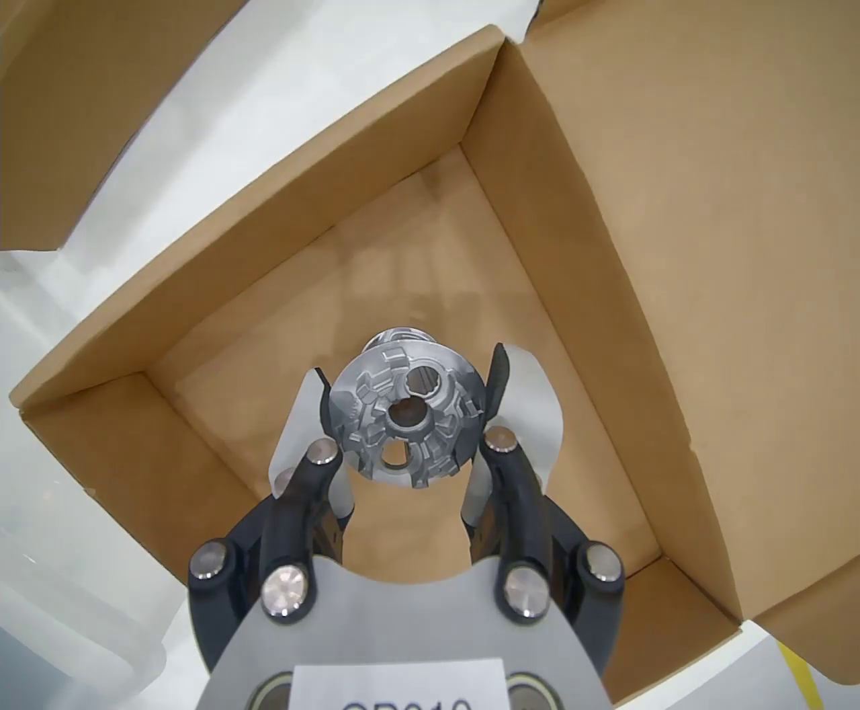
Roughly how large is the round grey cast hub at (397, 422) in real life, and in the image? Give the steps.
Physical size ≈ 5.4 cm
Endpoints: (355, 468), (461, 355)
Size in the image = √((461 - 355)² + (468 - 355)²) = 155 px
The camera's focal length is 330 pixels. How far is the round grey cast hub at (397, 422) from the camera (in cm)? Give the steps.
Distance = focal length · physical size / size in the image = 330 · 5.4 / 155 = 11.5 cm
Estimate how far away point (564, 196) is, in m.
0.110
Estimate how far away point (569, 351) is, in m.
0.176
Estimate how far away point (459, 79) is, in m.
0.096
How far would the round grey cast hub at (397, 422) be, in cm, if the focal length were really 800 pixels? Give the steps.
Distance = focal length · physical size / size in the image = 800 · 5.4 / 155 = 27.9 cm
